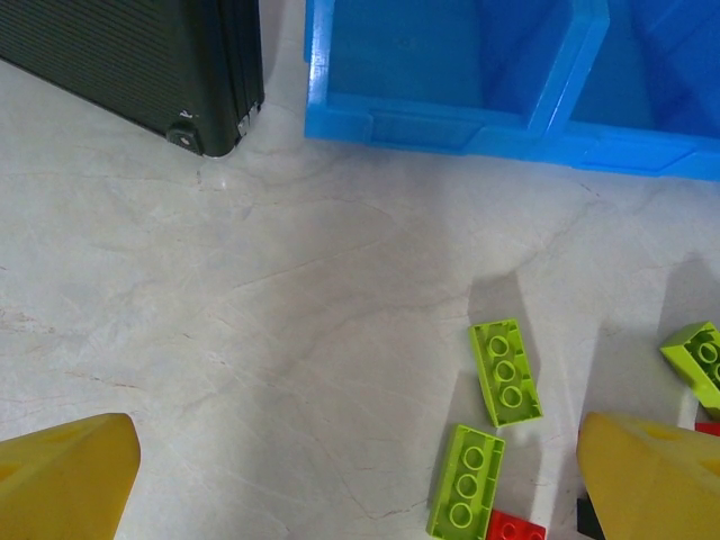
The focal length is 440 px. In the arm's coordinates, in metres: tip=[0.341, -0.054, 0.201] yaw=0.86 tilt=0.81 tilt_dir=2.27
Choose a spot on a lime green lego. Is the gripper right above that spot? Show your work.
Lime green lego: pixel (474, 455)
Spot straight below the gripper: (305, 432)
Error right in the image ~ 0.100 m
Error up in the image ~ -0.014 m
Image right, in the arm's axes = (cos(yaw), sin(yaw)) = (cos(0.86), sin(0.86)) = (0.652, 0.758)
Image up, in the arm's axes = (-sin(yaw), cos(yaw)) = (-0.758, 0.652)
Move = error right * image right + error up * image up = 0.100 * (0.652, 0.758) + (-0.014) * (-0.758, 0.652) = (0.076, 0.067) m
New position = tip + move = (0.341, -0.054) + (0.076, 0.067) = (0.417, 0.013) m
Length of the move = sqrt(0.076**2 + 0.067**2) = 0.101 m
Lined up (within 0.02 m)? 0.101 >= 0.02, so no
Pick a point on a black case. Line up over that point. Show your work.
Black case: pixel (173, 66)
Spot straight below the gripper: (305, 432)
Error right in the image ~ -0.074 m
Error up in the image ~ 0.163 m
Image right, in the arm's axes = (cos(yaw), sin(yaw)) = (cos(0.86), sin(0.86)) = (0.652, 0.758)
Image up, in the arm's axes = (-sin(yaw), cos(yaw)) = (-0.758, 0.652)
Move = error right * image right + error up * image up = -0.074 * (0.652, 0.758) + 0.163 * (-0.758, 0.652) = (-0.172, 0.050) m
New position = tip + move = (0.341, -0.054) + (-0.172, 0.050) = (0.169, -0.004) m
Length of the move = sqrt((-0.172)**2 + 0.050**2) = 0.179 m
Lined up to begin with (within 0.02 m)? 0.179 >= 0.02, so no
